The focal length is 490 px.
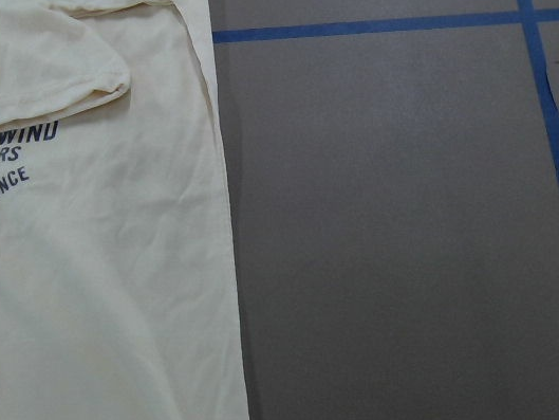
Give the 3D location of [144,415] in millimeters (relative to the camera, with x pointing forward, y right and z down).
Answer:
(260, -71, 108)

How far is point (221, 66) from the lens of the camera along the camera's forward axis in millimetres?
333

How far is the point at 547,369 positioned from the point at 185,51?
0.294 meters

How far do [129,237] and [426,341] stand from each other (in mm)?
180

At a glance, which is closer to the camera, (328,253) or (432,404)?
(432,404)

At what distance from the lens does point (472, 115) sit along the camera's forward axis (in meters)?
0.304

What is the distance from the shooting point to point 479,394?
251 mm

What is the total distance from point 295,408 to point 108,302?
120mm

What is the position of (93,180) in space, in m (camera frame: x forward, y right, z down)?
(0.309, -0.117, -0.019)

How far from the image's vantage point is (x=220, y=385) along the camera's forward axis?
0.859 ft

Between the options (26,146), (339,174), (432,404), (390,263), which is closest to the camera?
(432,404)

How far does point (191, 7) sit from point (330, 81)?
0.115 m

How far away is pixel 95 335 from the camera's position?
27.6 cm

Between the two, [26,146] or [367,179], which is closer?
[367,179]

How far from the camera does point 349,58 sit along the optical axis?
0.325m

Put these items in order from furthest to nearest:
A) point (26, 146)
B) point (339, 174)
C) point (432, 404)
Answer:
point (26, 146)
point (339, 174)
point (432, 404)

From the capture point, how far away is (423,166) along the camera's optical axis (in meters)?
0.295

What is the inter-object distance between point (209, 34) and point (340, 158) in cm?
12.8

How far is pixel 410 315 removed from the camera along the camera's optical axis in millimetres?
268

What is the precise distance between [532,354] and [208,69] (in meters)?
0.259

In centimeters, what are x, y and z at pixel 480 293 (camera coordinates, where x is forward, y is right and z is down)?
(26.8, 11.1, 4.6)

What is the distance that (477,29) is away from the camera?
32.4 centimetres
